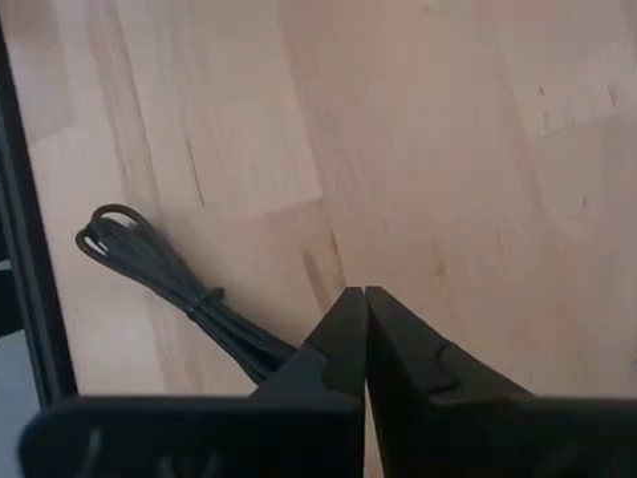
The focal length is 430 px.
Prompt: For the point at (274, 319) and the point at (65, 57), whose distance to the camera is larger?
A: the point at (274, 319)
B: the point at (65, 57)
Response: B

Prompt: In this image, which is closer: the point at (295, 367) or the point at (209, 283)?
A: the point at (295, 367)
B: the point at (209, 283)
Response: A

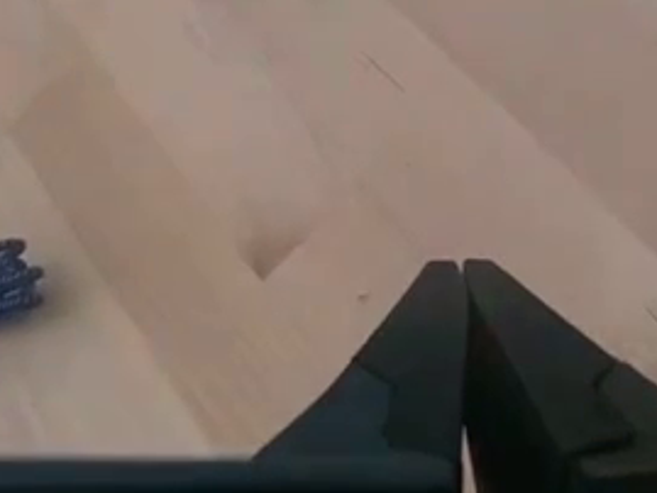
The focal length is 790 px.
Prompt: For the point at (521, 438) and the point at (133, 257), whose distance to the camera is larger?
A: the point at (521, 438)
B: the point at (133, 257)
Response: B

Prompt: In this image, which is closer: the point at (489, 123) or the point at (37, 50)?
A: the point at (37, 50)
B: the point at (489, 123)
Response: B

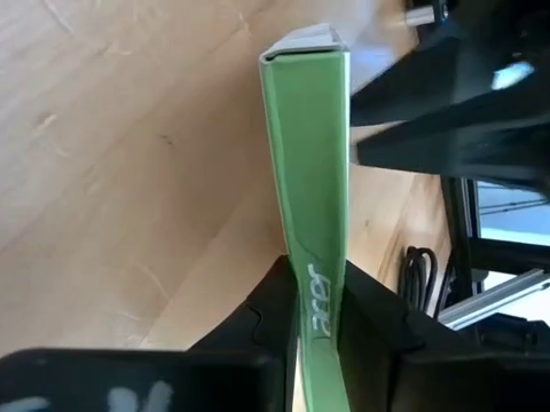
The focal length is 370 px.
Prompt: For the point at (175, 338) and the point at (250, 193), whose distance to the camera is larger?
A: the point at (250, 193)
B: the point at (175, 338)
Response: A

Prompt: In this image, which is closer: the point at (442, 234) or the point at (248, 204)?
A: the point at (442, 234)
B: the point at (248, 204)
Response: B

